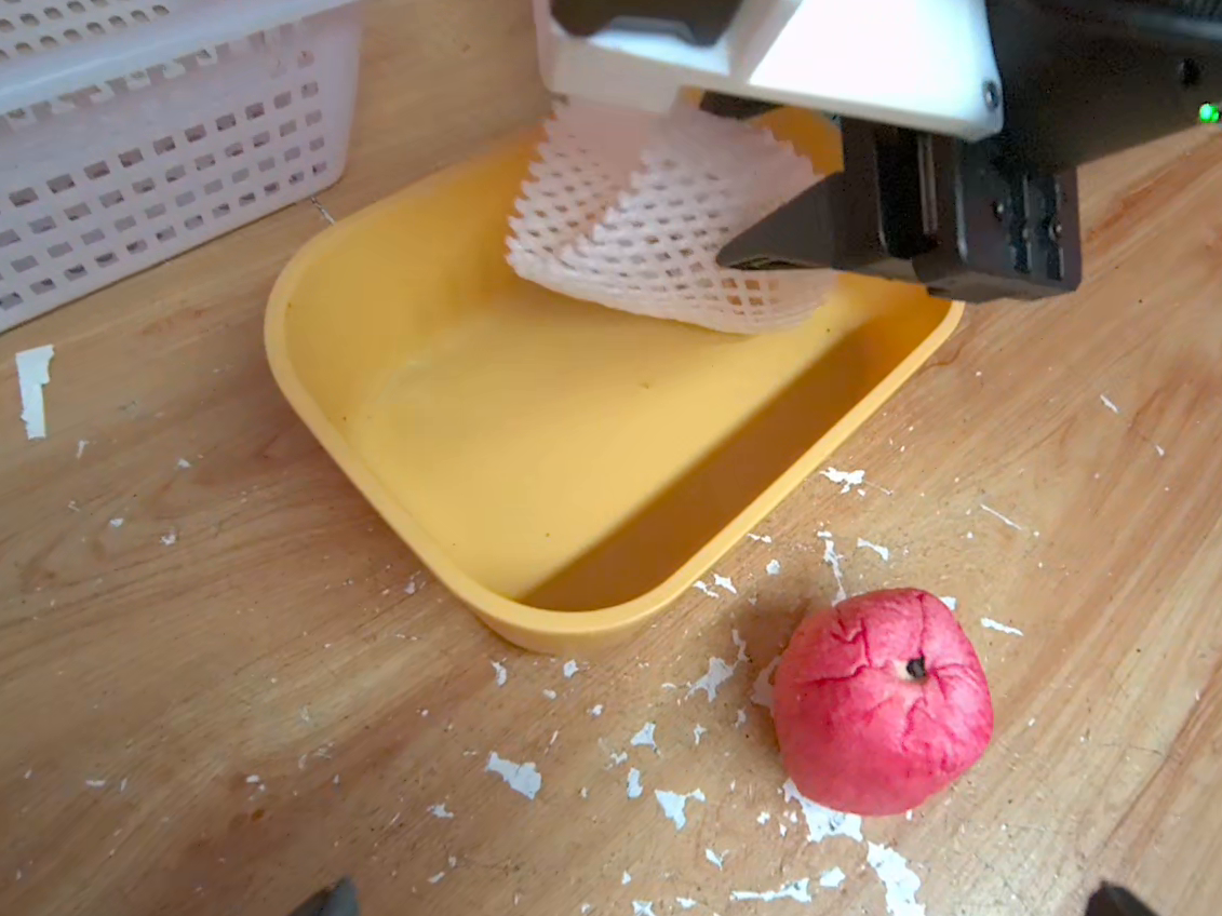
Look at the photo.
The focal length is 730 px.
Looking at the bare pinkish-red apple, how wide is it? 6.6 cm
